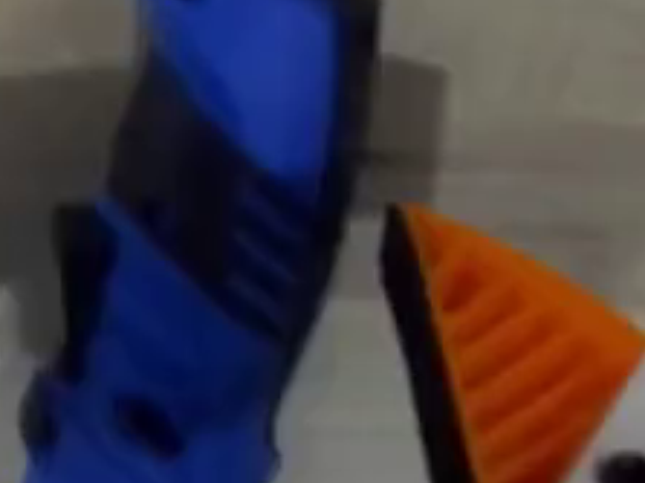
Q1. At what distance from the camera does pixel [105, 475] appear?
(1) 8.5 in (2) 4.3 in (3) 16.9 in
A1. (1)

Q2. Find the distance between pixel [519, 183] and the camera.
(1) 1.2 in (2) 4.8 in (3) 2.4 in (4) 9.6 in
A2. (4)

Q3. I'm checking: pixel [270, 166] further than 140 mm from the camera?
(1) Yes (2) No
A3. (1)

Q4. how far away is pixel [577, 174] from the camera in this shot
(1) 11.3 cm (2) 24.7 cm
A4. (2)

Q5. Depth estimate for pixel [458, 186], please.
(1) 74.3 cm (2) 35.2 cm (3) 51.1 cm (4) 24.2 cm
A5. (4)

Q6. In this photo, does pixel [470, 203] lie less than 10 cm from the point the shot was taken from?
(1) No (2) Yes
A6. (1)

